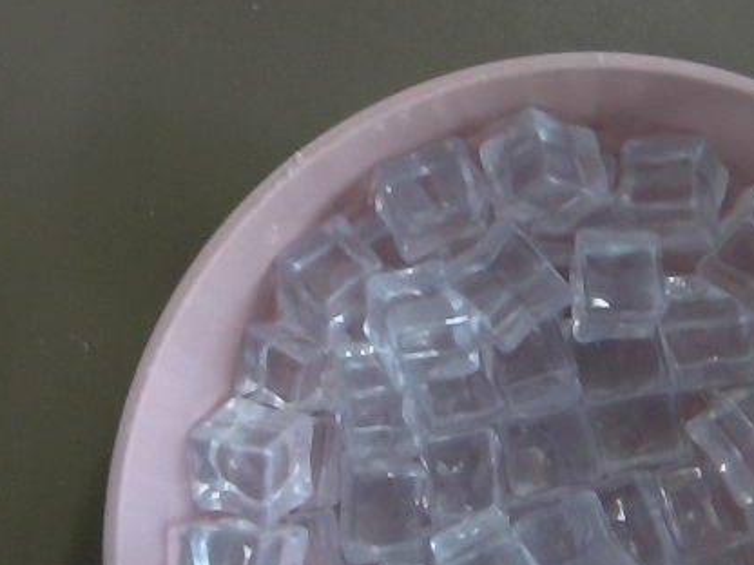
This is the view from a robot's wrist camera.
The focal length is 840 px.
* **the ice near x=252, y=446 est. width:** 2.8 centimeters.
